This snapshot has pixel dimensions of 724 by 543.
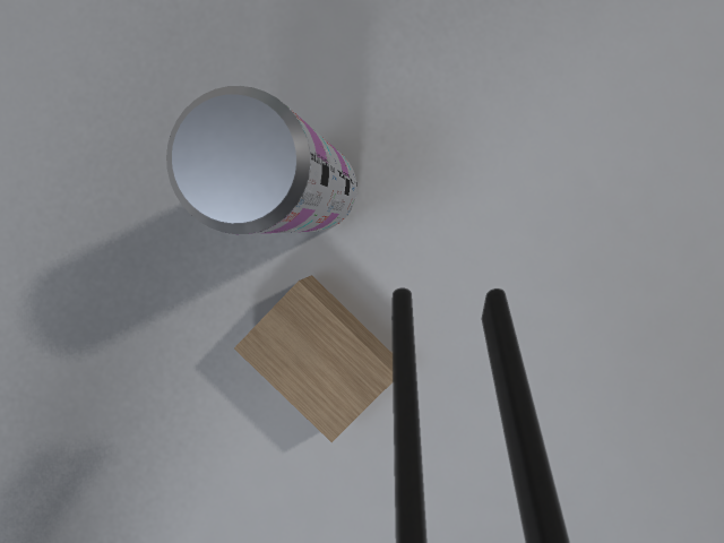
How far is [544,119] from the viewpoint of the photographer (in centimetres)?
29.6

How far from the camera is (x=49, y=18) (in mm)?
328

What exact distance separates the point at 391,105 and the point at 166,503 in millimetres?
296

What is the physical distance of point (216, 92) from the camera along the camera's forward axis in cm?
18.5

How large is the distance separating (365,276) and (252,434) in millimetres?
127

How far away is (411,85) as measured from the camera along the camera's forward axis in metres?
0.304

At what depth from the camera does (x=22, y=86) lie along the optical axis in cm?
33.4

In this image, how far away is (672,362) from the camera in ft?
0.978

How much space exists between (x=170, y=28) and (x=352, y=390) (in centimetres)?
24.4

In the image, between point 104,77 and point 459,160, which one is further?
point 104,77

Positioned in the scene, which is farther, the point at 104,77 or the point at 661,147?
the point at 104,77

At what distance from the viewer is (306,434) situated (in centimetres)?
33.1

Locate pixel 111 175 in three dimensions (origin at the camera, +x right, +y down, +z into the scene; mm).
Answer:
(-156, -60, 332)

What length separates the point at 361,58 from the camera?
1.005 feet

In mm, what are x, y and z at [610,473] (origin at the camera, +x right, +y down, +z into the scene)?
(156, 126, 309)

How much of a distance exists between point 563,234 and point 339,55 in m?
0.172

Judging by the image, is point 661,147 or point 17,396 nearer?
point 661,147
